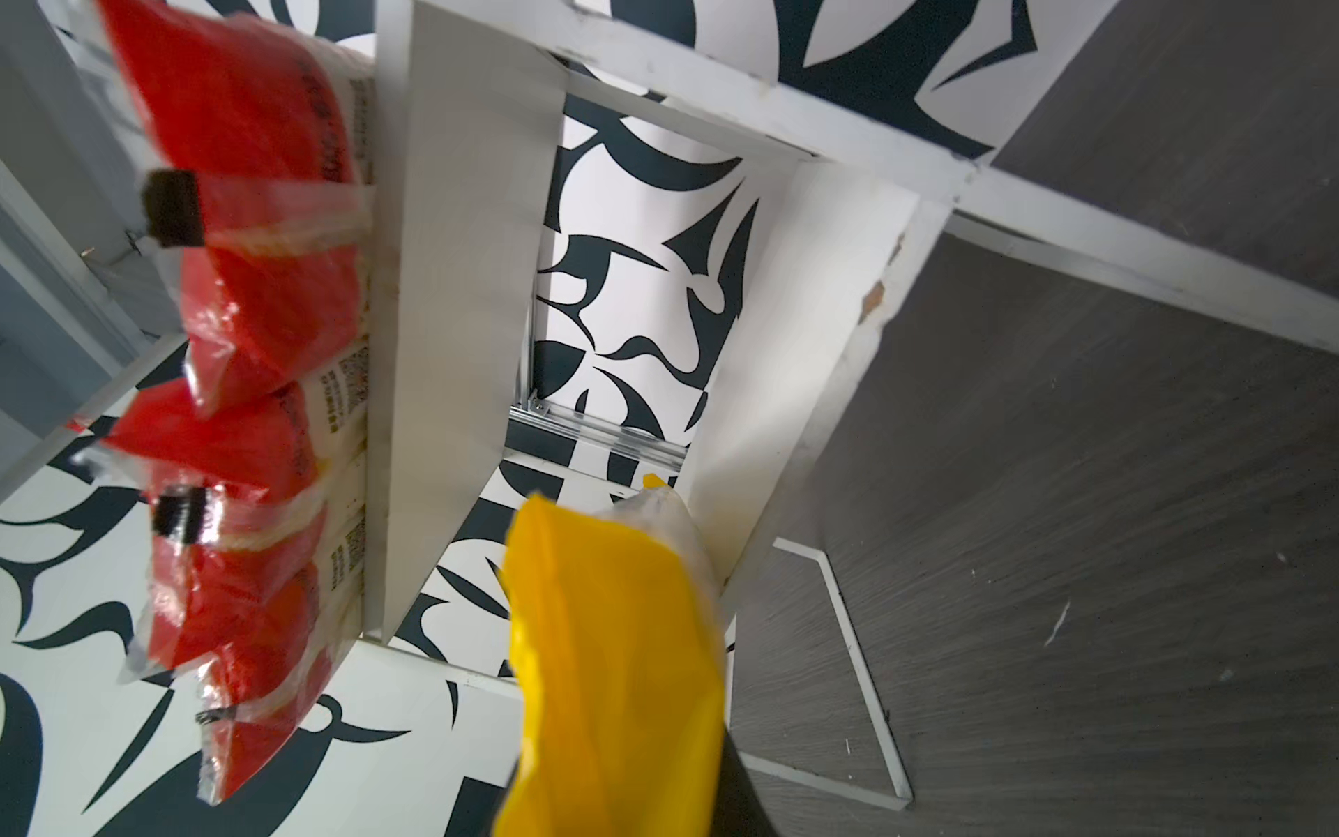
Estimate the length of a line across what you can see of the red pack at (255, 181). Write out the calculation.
True span ~ 6.2 cm
Endpoints: (145, 209), (370, 153)
Span in the image = sqrt((370 - 145)**2 + (209 - 153)**2) = 232 px
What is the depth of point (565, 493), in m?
0.75
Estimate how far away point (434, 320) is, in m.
0.21
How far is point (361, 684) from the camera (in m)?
0.56
